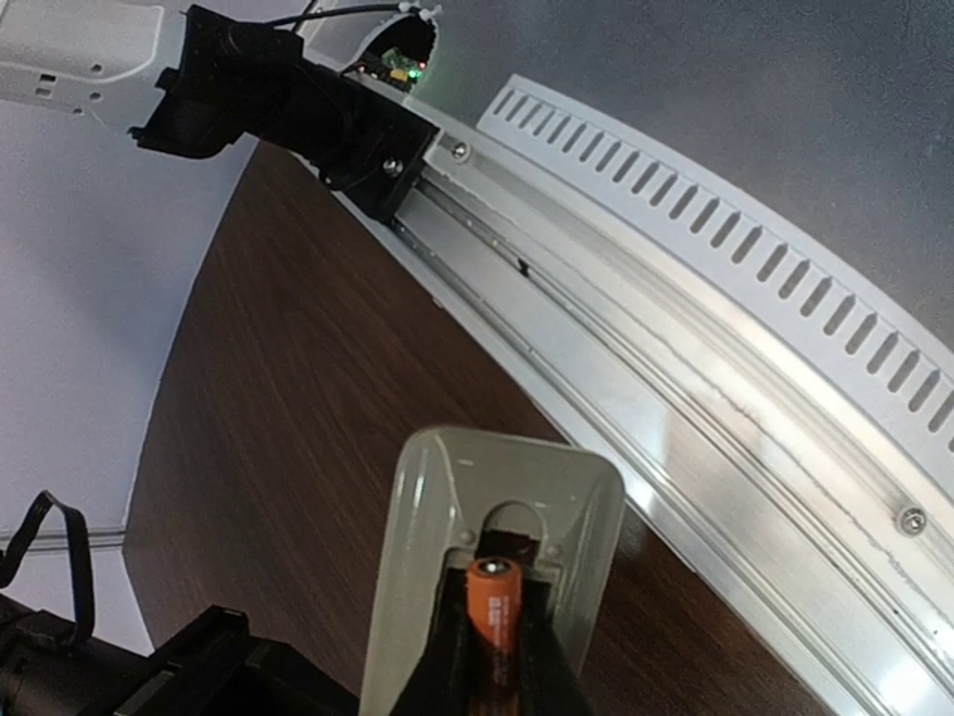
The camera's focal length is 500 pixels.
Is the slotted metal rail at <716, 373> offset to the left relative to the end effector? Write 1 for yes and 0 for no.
0
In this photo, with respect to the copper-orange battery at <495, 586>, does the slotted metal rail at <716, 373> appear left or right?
right
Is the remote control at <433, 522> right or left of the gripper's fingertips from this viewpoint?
left
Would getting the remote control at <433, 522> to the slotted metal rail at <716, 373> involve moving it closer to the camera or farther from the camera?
farther
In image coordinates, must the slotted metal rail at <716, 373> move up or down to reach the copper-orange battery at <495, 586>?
down
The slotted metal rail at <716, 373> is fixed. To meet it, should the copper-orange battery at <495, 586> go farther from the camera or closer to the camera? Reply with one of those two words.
farther
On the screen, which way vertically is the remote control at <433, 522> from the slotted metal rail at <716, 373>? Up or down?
down
